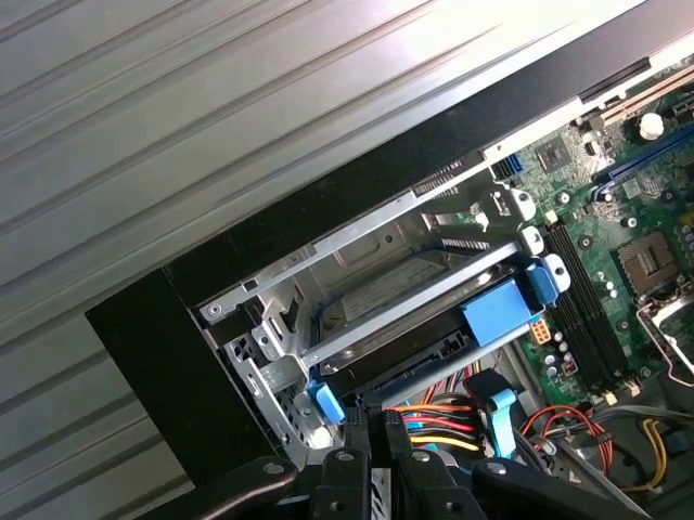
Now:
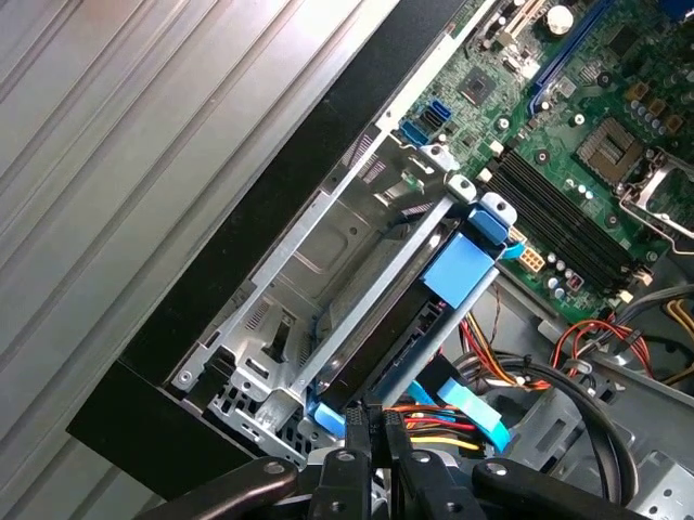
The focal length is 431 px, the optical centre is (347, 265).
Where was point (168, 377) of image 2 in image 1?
[200, 303]
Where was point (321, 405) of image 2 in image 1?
[325, 386]
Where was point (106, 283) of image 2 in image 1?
[139, 193]
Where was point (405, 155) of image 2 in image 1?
[488, 189]
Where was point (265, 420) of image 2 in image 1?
[265, 379]
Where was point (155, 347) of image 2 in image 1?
[202, 271]
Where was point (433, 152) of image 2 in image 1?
[520, 197]
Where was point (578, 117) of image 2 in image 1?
[632, 220]
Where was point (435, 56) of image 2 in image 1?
[560, 113]
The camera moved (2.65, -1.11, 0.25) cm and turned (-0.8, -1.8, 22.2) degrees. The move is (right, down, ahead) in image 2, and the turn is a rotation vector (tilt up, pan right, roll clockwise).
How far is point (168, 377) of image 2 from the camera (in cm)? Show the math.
Match in image 1: (200, 303)
Lens distortion: small
With the camera's turn undone = (200, 303) rotated by (0.8, 1.8, -22.2) degrees = (239, 346)
Disparity in x = 239 - 168 = 71 px
Pixels from centre = 239 - 347 = -108 px
Depth = (focal length * move right - pixels from centre * move ahead) / disparity = (431 * 2.65 - (-108) * 0.25) / 71 = (1142.15 - (-27)) / 71 = 1169.15 / 71 = 16.5 cm
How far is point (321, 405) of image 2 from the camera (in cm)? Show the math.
Match in image 1: (325, 386)
Lens distortion: small
With the camera's turn undone = (325, 386) rotated by (0.8, 1.8, -22.2) degrees = (384, 377)
Disparity in x = 384 - 321 = 63 px
Pixels from centre = 384 - 347 = 37 px
Depth = (focal length * move right - pixels from centre * move ahead) / disparity = (431 * 2.65 - 37 * 0.25) / 63 = (1142.15 - 9.25) / 63 = 1132.9 / 63 = 18.0 cm
